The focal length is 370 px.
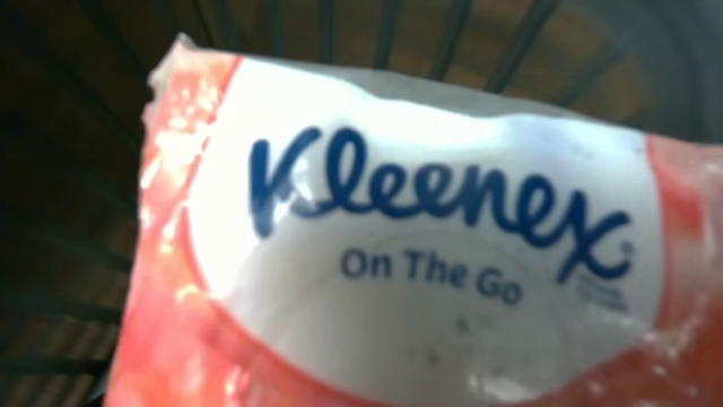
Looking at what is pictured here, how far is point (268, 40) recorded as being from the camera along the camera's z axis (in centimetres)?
23.5

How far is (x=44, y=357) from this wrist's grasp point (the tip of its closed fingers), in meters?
0.24

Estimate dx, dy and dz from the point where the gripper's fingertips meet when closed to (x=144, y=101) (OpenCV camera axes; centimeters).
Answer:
(-14.2, -10.1, 14.3)

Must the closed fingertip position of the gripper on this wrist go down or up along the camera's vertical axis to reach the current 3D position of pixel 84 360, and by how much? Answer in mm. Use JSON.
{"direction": "down", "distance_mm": 75}

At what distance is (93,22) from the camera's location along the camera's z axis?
0.19 meters

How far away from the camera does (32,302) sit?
0.679 feet

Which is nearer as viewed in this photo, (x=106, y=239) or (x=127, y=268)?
(x=106, y=239)

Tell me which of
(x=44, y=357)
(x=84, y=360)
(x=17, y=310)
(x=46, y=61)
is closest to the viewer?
(x=46, y=61)

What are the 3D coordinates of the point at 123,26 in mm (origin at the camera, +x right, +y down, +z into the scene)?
(-137, -102, 208)

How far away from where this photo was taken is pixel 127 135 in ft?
0.77

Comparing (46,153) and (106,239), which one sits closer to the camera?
(46,153)

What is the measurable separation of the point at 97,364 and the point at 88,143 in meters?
0.17

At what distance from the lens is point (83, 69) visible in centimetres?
19.6

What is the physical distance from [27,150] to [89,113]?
0.04m

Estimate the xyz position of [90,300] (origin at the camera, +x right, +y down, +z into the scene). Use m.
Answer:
(-0.184, 0.065, 0.246)

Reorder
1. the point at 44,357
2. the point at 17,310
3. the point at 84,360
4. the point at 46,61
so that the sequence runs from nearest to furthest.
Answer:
1. the point at 46,61
2. the point at 17,310
3. the point at 44,357
4. the point at 84,360

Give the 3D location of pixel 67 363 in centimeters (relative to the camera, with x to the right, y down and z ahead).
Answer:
(-19.7, 10.6, 24.1)

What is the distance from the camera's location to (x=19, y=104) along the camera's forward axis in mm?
174

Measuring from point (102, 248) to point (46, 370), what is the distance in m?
0.08

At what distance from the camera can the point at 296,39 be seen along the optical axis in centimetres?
22.8

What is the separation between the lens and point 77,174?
0.21 m

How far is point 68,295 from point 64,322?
0.02m

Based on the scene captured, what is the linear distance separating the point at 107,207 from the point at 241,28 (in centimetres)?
14.5

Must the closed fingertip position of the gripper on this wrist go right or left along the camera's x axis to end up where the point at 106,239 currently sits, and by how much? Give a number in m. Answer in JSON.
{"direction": "left", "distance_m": 0.171}

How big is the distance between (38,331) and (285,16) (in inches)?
9.38

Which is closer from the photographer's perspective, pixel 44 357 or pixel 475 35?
pixel 475 35

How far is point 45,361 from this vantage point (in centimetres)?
22.7
